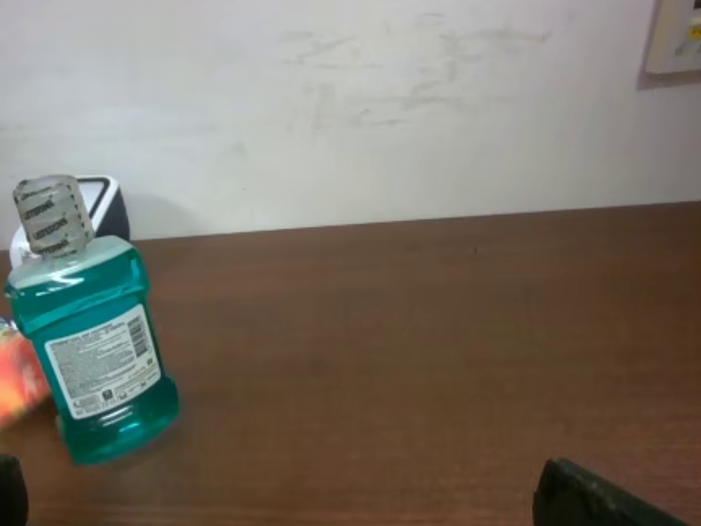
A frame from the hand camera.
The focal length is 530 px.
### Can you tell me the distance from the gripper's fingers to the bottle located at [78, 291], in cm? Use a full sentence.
The straight-line distance between the gripper tips and the bottle located at [78, 291] is 21.6 centimetres.

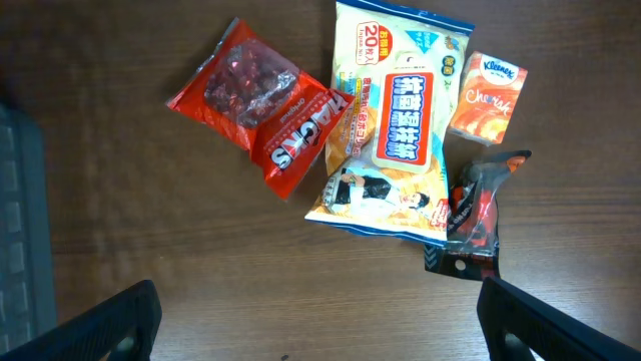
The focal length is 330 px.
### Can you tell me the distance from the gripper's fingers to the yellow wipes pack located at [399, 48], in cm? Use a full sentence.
The straight-line distance between the gripper tips and the yellow wipes pack located at [399, 48] is 26.4 centimetres.

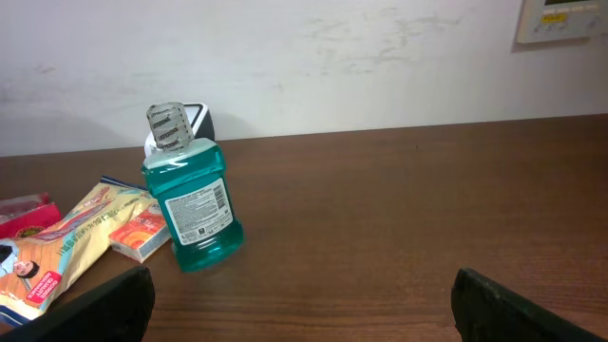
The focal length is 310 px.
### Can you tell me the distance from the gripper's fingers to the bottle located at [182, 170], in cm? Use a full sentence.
The straight-line distance between the gripper tips and the bottle located at [182, 170] is 21.6 centimetres.

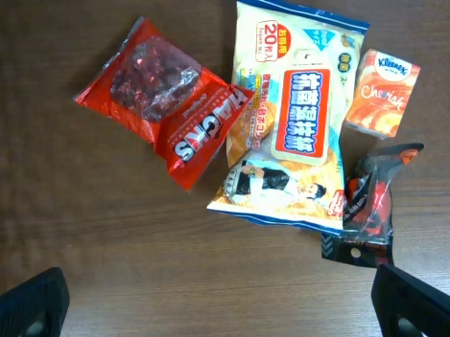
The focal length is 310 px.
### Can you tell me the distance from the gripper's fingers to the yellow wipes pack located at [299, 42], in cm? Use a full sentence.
The straight-line distance between the gripper tips and the yellow wipes pack located at [299, 42] is 26.6 centimetres.

